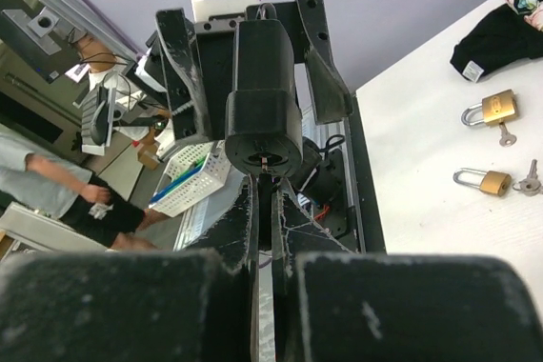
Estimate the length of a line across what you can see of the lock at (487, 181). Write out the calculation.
Real span ≈ 7.4 cm
Endpoints: (453, 174), (509, 186)
Span in pixels = sqrt((509 - 453)^2 + (186 - 174)^2) = 57 px
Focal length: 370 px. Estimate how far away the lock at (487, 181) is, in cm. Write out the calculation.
Distance = focal length * real span / span in pixels = 370 * 7.4 / 57 = 48.0 cm
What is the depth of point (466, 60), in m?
0.587
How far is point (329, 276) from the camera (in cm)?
3.3
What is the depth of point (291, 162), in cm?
13.3
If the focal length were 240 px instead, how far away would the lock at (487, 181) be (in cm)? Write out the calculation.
Distance = focal length * real span / span in pixels = 240 * 7.4 / 57 = 31.2 cm
